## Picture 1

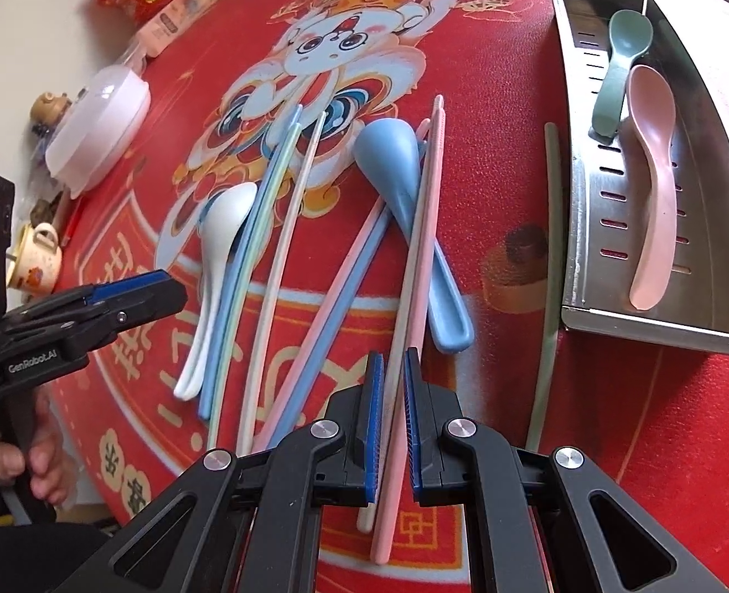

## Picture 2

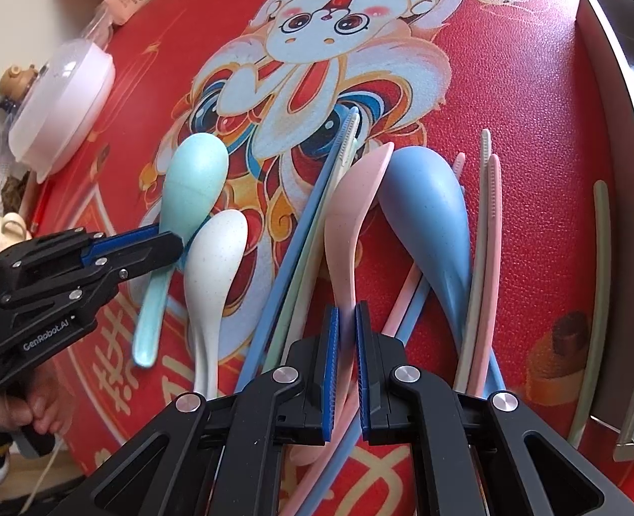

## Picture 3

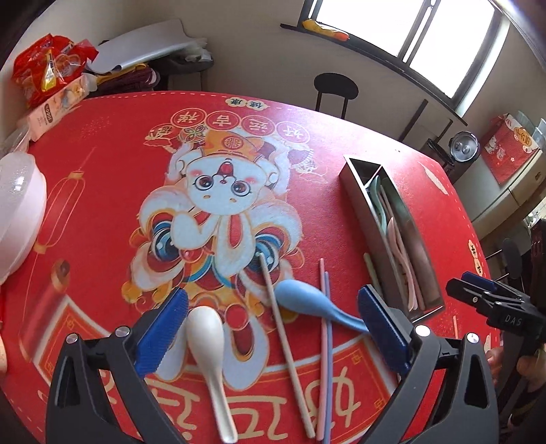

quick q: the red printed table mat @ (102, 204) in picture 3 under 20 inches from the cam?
yes
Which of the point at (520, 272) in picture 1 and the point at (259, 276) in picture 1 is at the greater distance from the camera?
the point at (259, 276) in picture 1
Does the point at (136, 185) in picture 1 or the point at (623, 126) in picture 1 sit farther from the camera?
the point at (136, 185) in picture 1
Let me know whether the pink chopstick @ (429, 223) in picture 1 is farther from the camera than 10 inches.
no
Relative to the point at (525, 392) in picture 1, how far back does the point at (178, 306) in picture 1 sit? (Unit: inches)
1.5 inches
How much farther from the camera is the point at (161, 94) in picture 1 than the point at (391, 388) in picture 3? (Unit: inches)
8.5 inches
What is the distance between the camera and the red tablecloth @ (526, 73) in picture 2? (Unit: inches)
5.1 inches
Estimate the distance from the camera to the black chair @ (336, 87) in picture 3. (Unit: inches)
31.3 inches
